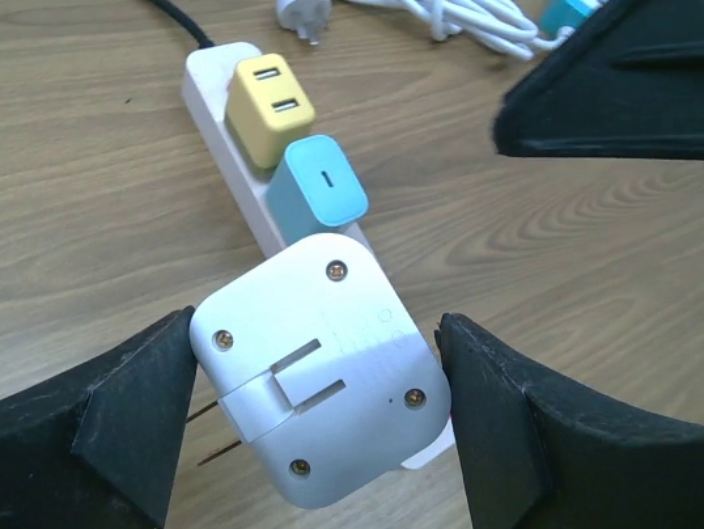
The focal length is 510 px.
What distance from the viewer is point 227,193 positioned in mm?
288

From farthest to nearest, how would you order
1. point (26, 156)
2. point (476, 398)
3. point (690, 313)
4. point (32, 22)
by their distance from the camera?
point (690, 313) > point (32, 22) > point (26, 156) > point (476, 398)

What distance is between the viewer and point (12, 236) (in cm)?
24.1

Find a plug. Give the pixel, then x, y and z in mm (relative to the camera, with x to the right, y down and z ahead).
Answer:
(304,4), at (-30, -164, 322)

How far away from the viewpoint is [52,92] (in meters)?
0.27

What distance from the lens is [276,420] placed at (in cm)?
13.3

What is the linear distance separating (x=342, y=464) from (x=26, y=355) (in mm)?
173

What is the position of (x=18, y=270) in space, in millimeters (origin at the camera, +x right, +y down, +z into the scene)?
(-158, 3, 237)

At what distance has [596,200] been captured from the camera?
39.6cm

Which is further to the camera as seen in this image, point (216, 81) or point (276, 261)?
point (216, 81)

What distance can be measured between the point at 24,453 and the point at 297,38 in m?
0.33

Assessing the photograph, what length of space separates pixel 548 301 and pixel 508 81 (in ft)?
0.59

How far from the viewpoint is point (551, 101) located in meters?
0.13

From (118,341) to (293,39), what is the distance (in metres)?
0.23

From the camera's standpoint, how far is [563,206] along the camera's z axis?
38.1 centimetres

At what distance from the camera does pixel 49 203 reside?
0.825ft

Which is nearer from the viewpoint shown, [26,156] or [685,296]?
[26,156]

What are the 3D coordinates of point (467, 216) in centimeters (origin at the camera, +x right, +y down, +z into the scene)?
(7.7, -3.2, 34.5)
